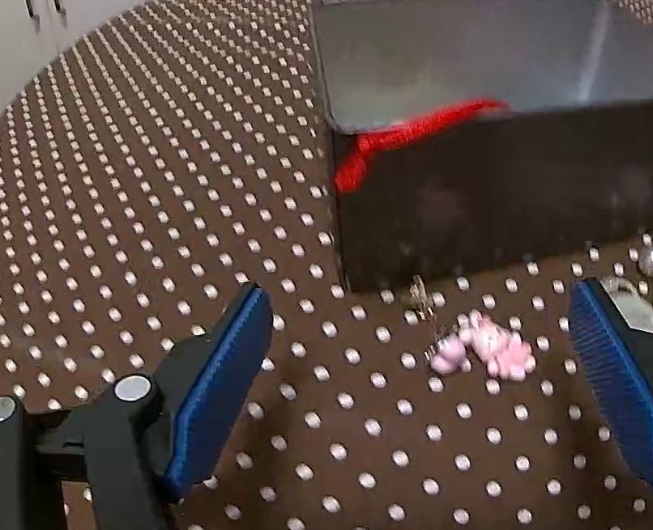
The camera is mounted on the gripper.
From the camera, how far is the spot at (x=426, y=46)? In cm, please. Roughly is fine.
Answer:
20 centimeters.
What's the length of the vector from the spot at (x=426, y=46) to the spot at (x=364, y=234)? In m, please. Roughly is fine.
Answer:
0.10 meters.
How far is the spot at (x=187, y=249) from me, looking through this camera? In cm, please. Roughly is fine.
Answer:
19 centimeters.
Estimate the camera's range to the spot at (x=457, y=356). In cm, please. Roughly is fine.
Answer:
14 centimeters.
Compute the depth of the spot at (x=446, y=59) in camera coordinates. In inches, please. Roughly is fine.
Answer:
8 inches.
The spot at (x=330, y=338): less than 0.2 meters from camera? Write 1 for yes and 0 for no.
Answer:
1
